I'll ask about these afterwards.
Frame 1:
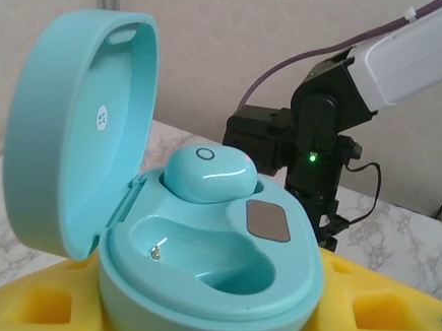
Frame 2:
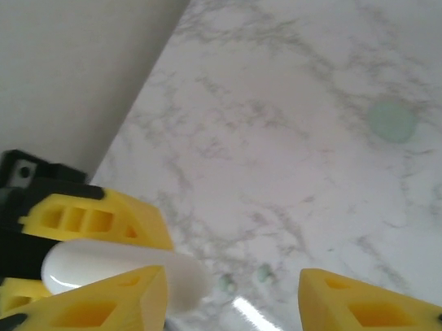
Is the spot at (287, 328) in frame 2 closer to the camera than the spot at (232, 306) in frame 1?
nope
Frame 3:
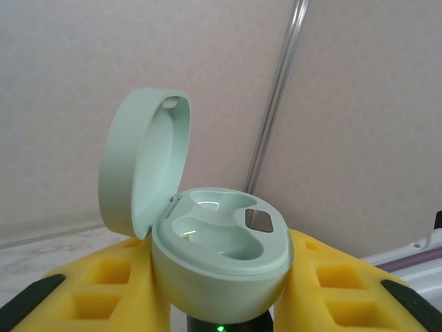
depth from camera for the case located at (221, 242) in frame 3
76 mm
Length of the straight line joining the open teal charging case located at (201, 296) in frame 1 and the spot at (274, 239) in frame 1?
22 mm
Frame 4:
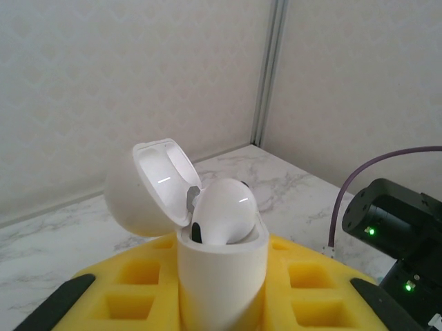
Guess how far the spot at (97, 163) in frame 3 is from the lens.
643 mm
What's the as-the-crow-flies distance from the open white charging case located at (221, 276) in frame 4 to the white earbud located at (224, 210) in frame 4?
14 mm
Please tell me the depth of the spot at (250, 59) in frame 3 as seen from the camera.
829 mm
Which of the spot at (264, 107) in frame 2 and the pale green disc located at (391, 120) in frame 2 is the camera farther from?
the spot at (264, 107) in frame 2
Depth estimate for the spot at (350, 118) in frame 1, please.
360 mm
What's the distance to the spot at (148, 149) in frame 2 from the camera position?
654 mm
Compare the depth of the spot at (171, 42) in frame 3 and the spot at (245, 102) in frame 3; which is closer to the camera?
the spot at (171, 42) in frame 3
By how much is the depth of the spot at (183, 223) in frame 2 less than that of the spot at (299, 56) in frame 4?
232 mm
